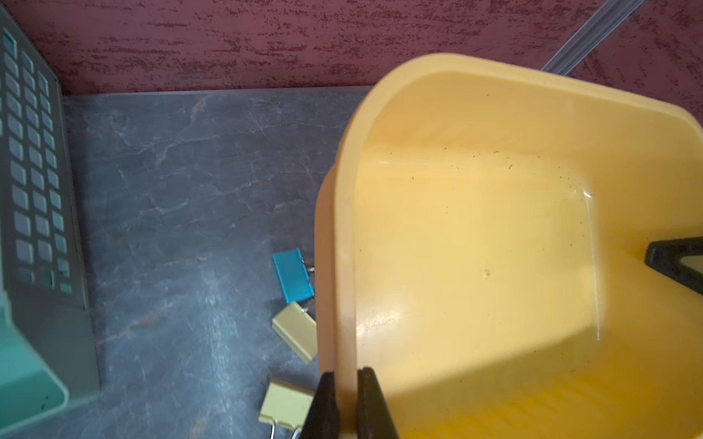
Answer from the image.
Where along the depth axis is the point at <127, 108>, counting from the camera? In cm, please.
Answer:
About 31.8 cm.
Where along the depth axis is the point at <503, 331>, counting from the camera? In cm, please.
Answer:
About 17.5 cm.
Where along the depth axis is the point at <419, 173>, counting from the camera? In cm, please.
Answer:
About 16.5 cm.
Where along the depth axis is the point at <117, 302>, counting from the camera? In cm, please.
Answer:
About 24.8 cm.
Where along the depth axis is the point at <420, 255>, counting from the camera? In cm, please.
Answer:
About 15.9 cm.
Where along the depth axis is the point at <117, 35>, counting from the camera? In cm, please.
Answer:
About 29.5 cm.
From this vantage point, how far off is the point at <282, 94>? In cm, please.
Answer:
Approximately 38.8 cm.
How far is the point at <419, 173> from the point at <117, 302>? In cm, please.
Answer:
About 28.5 cm, straight-line.
